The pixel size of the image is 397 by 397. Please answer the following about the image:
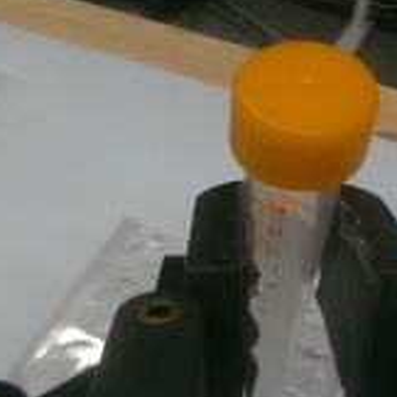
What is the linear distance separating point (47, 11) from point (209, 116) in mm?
237

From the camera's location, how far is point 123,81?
0.409m

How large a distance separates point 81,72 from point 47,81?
0.089 feet

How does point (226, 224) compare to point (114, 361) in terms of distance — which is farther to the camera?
point (226, 224)

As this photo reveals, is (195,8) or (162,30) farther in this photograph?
(195,8)

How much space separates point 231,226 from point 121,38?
43.7cm

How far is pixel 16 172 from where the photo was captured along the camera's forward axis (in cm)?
33.9

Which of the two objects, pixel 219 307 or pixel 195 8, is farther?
pixel 195 8

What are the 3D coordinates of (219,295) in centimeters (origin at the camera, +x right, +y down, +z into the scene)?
(0.3, 1.4, 7.6)

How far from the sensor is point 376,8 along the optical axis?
5.763ft

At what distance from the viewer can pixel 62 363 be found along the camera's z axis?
179 millimetres

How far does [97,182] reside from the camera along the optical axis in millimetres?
335

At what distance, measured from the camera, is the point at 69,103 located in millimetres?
388

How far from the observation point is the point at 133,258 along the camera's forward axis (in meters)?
0.209

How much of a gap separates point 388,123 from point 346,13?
60.70 inches

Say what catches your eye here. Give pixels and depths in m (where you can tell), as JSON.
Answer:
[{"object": "orange cap", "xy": [305, 116], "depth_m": 0.058}, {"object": "clear plastic rack", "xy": [123, 273]}]

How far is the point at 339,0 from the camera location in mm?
1855

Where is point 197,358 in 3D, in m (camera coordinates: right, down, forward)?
(0.000, 0.019, 0.063)
